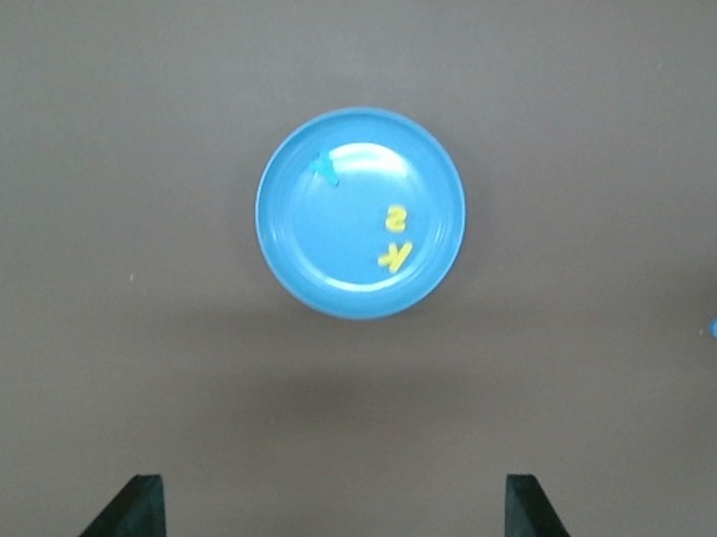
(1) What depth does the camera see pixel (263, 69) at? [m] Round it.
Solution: 0.55
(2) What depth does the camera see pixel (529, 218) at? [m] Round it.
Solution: 0.57
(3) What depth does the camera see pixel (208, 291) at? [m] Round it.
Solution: 0.58
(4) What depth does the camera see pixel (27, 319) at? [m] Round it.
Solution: 0.58
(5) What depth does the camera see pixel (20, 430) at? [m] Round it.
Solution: 0.60
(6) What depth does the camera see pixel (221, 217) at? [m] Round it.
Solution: 0.57
